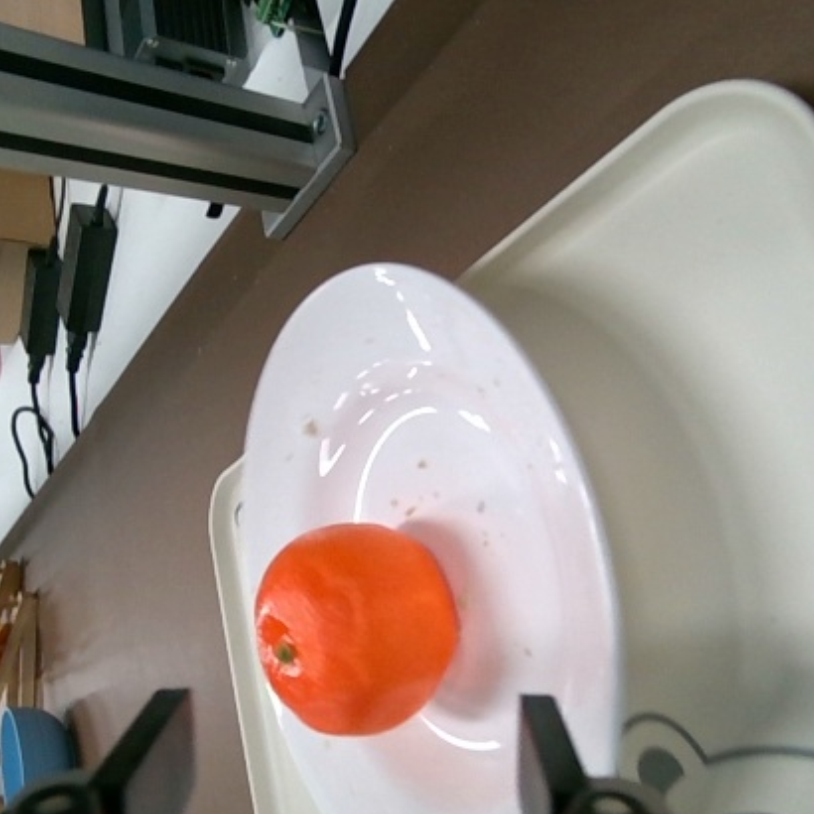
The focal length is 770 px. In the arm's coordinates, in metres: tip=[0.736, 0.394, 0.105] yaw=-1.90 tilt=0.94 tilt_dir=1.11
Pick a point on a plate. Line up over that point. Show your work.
Plate: pixel (402, 415)
Where the gripper would land: (654, 645)
Offset right in the picture ≈ -0.116 m
Offset up in the picture ≈ 0.071 m
Picture right, in the arm's axes = (cos(yaw), sin(yaw)) = (cos(-1.90), sin(-1.90)) = (-0.323, -0.946)
Picture up, in the arm's axes = (-sin(yaw), cos(yaw)) = (0.946, -0.323)
Move = offset right × picture right + offset up × picture up = -0.116 × (-0.323, -0.946) + 0.071 × (0.946, -0.323) = (0.105, 0.087) m
Target = tip + move = (0.736, 0.394) + (0.105, 0.087) = (0.841, 0.481) m
Distance to move = √(0.105² + 0.087²) = 0.136 m
Lined up before the move (within 0.02 m)? 0.136 ≥ 0.02, so no
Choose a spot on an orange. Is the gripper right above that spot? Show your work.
Orange: pixel (354, 602)
Where the gripper would land: (654, 645)
Offset right in the picture ≈ -0.075 m
Offset up in the picture ≈ 0.009 m
Picture right, in the arm's axes = (cos(yaw), sin(yaw)) = (cos(-1.90), sin(-1.90)) = (-0.323, -0.946)
Picture up, in the arm's axes = (-sin(yaw), cos(yaw)) = (0.946, -0.323)
Move = offset right × picture right + offset up × picture up = -0.075 × (-0.323, -0.946) + 0.009 × (0.946, -0.323) = (0.033, 0.068) m
Target = tip + move = (0.736, 0.394) + (0.033, 0.068) = (0.769, 0.462) m
Distance to move = √(0.033² + 0.068²) = 0.076 m
Lined up (within 0.02 m)? 0.076 ≥ 0.02, so no
